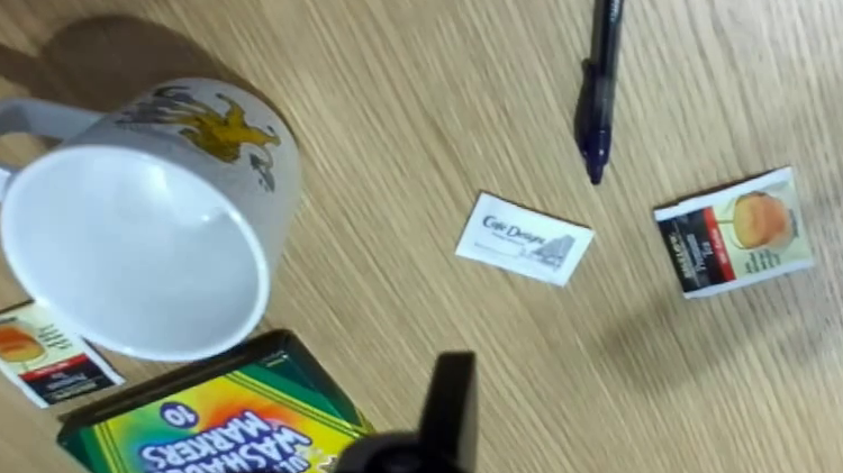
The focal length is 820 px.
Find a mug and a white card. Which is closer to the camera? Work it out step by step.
Mug: pixel (137, 242), depth ~ 35.7 cm
White card: pixel (523, 238), depth ~ 39.8 cm
Depths: 35.7 < 39.8
Answer: mug
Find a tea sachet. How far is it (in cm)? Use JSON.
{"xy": [734, 235], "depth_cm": 39.2}
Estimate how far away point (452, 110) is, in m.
0.363
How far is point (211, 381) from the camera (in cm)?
44.0
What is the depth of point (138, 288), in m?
0.345
